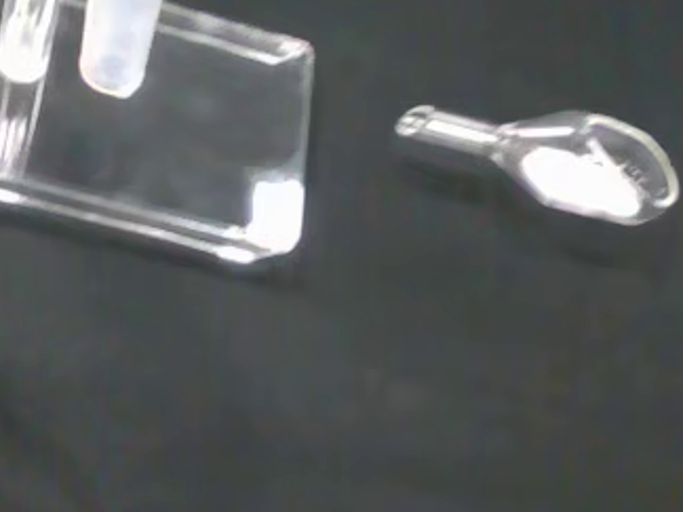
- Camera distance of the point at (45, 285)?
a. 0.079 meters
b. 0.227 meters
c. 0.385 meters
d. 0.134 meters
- c
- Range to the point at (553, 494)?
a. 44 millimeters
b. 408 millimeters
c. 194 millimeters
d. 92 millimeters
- b
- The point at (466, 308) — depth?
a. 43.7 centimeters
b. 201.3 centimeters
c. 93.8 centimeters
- a
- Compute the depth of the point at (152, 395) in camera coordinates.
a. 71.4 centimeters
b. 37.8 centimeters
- b
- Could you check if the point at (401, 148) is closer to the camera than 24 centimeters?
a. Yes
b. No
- b
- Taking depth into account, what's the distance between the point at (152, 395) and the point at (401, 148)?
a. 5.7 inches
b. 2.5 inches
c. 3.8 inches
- a
